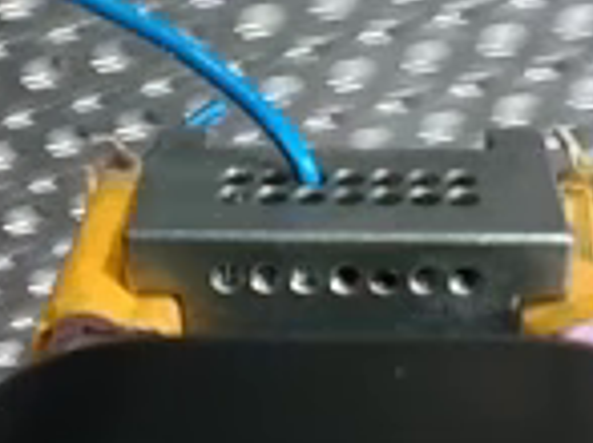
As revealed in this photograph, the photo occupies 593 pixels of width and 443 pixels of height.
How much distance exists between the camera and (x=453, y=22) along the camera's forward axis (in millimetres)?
307

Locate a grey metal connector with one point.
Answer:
[344, 227]

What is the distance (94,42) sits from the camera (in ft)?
1.046

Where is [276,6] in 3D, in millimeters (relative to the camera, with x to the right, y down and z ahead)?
(-5, -55, 310)

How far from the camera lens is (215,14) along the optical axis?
1.025ft

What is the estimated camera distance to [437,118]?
1.048ft

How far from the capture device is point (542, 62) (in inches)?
12.21

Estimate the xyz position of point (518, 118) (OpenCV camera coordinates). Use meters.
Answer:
(0.059, -0.027, 0.317)

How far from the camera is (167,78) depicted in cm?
32.3

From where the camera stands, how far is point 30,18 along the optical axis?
1.042 feet

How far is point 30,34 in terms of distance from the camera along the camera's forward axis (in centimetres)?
32.0
